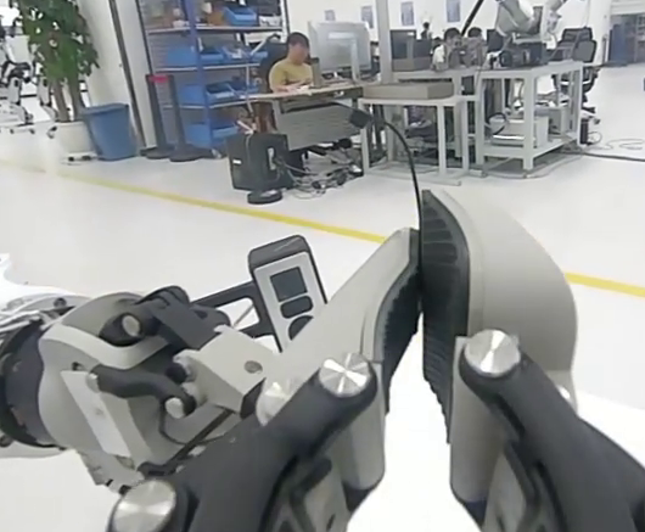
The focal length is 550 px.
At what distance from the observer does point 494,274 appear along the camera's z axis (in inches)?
3.68

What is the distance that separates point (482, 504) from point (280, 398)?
0.038 metres

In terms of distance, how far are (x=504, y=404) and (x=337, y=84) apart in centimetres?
431.8

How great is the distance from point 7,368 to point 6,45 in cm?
781.4

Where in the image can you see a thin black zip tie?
[414,177]

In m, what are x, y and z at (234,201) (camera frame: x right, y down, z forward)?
(-0.572, -0.478, 3.995)

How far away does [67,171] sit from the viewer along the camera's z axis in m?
5.335

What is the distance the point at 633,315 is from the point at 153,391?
217.5cm

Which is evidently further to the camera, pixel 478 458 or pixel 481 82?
pixel 481 82

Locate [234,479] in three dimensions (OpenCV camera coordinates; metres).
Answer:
(-0.010, 0.027, 0.076)

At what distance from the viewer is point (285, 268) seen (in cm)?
31.5

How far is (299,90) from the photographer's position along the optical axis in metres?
4.074

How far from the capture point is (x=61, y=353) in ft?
0.770

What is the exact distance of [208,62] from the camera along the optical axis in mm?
4860

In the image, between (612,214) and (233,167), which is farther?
(233,167)

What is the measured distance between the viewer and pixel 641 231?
2652 mm

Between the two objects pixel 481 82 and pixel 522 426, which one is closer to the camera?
pixel 522 426

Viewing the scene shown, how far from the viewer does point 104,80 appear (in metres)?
5.292
